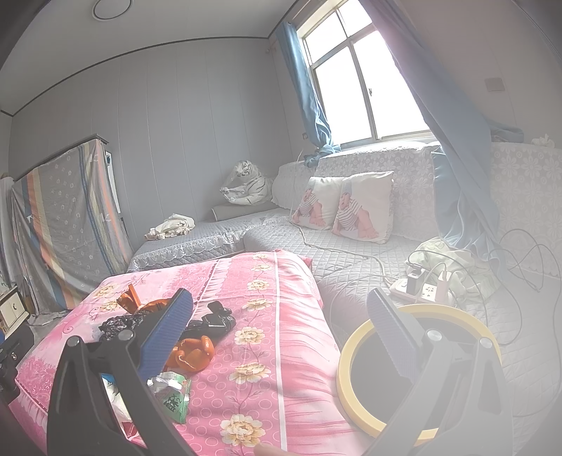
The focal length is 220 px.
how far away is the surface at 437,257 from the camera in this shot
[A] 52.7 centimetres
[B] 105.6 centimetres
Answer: A
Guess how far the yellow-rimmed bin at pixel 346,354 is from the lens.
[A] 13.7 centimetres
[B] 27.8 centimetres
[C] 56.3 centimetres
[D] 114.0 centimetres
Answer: B
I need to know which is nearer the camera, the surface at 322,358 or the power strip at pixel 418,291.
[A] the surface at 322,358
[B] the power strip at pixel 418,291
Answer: A
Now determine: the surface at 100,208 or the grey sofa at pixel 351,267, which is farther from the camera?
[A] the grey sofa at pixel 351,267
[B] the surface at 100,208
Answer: B
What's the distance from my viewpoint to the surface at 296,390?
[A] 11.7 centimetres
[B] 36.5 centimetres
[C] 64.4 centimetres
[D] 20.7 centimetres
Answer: D
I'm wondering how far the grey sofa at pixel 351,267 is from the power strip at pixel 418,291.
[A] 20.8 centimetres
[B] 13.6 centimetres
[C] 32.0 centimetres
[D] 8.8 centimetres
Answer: C
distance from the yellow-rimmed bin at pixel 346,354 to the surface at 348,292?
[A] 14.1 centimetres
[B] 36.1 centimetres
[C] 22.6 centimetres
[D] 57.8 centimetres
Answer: B
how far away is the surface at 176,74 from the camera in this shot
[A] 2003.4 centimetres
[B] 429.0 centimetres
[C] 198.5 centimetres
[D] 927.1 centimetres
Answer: C
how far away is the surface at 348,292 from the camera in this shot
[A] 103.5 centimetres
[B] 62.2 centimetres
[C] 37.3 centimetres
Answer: B
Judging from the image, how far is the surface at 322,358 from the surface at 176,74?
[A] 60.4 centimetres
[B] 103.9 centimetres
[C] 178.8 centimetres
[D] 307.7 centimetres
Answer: D
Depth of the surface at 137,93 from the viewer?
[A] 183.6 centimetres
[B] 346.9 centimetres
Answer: A
